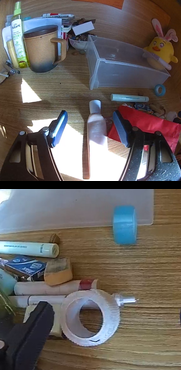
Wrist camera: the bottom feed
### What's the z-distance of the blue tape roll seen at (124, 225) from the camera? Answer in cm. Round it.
18 cm

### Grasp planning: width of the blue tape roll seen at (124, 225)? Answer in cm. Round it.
2 cm

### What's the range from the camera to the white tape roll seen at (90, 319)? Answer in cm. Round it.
15 cm

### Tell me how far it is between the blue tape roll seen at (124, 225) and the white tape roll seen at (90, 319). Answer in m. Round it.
0.09 m

